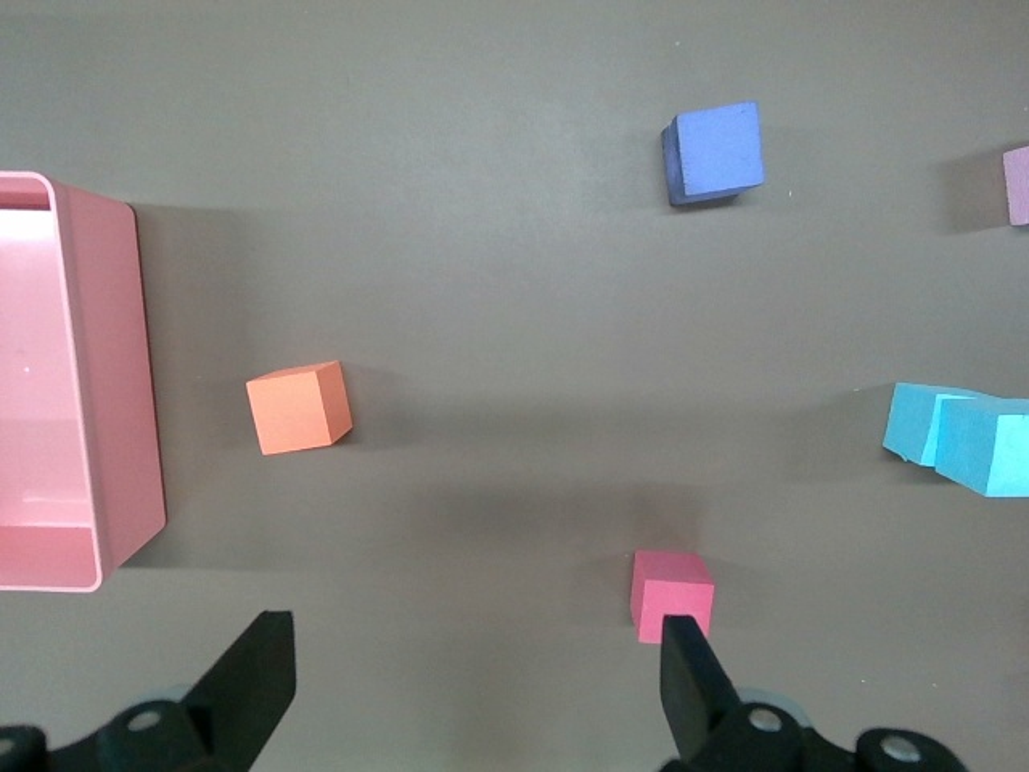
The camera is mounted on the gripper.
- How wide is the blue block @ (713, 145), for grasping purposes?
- About 2.8 in
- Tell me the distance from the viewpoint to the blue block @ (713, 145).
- About 17.9 in
